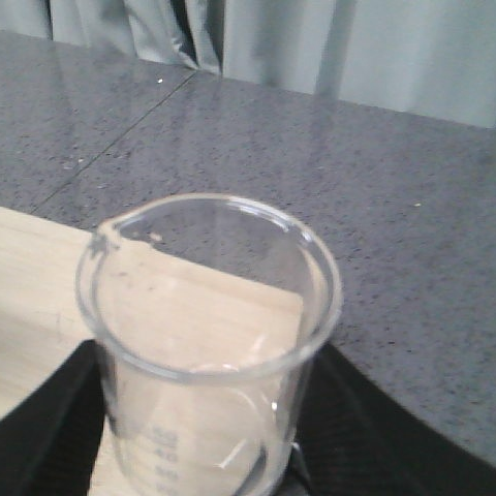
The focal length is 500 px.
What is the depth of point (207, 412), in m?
0.110
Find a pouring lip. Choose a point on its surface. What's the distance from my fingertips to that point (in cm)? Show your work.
Where the fingertips would meet: at (211, 374), depth ≈ 11.7 cm
Pouring lip: at (302, 351), depth ≈ 10.8 cm
Ahead = object depth − fingertip depth = 10.8 − 11.7 = -0.9 cm
Right of the fingertips ≈ 1.9 cm
Down from the fingertips ≈ -0.7 cm
Distance = √(ahead² + right² + down²) = √((-0.9)² + 1.9² + (-0.7)²) = 2.2 cm
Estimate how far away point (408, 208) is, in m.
0.391
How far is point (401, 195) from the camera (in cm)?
40.5
